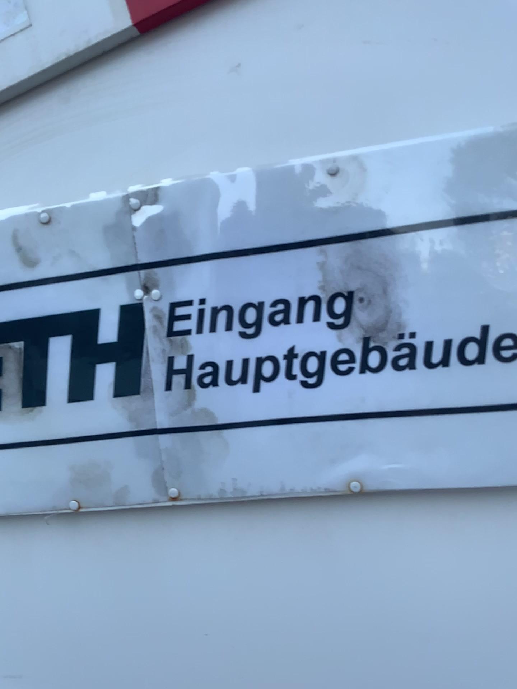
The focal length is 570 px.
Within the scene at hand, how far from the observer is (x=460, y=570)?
53 cm

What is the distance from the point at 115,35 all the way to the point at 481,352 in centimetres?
47

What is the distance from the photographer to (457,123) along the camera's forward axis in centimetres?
54

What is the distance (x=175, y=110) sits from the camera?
0.59 meters

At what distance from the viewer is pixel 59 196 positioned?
0.62 metres

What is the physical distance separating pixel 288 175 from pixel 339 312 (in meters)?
0.13

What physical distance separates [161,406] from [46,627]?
0.93 feet

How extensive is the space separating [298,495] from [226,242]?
0.25 m

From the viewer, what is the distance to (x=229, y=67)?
578 mm

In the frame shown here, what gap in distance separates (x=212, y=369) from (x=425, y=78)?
341mm

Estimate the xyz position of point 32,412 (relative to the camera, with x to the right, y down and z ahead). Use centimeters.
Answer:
(-23, 8, 58)

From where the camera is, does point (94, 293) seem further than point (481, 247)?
Yes

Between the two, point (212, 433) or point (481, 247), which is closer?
point (481, 247)

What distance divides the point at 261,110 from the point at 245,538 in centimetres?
43

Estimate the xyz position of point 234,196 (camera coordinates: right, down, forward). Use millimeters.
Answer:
(-21, -129, 524)

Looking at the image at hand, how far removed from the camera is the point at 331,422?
0.52 meters

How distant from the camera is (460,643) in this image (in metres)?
0.52

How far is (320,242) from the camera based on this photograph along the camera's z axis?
1.69 ft

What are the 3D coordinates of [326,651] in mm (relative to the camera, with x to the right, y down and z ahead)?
(65, 297, 540)

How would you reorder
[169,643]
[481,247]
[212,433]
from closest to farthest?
1. [481,247]
2. [212,433]
3. [169,643]

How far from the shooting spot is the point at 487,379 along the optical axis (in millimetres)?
495

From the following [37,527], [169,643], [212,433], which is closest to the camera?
[212,433]

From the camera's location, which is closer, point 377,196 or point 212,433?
point 377,196
